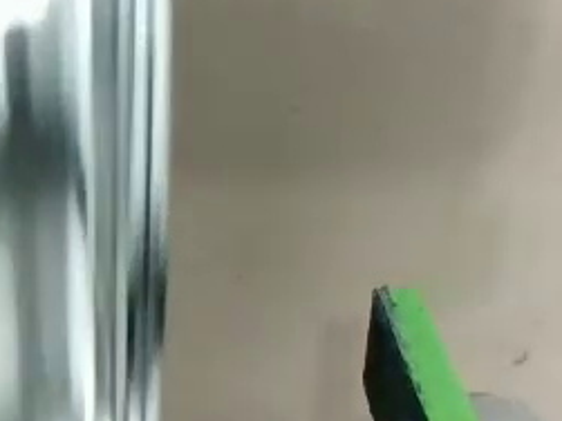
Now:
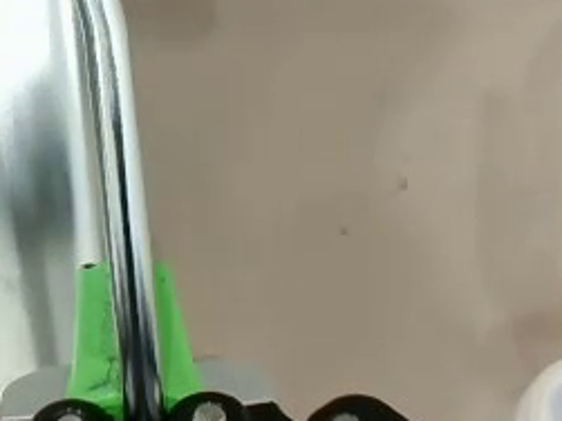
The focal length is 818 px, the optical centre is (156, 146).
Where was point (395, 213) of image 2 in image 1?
[502, 391]
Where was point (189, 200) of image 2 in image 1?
[217, 354]
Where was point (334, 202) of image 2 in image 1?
hidden
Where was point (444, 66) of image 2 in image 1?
out of view
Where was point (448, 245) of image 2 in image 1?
out of view
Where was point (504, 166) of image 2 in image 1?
out of view
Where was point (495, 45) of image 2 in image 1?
out of view
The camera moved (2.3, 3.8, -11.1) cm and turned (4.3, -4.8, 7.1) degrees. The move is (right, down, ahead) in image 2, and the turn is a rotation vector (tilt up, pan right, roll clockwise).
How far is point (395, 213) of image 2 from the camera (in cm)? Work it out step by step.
Same point in image 1: (502, 391)
Lens distortion: too large to triangulate
Estimated depth ≈ 28.3 cm
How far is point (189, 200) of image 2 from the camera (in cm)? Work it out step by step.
Same point in image 1: (217, 354)
Lens distortion: too large to triangulate
Estimated depth ≈ 28.4 cm
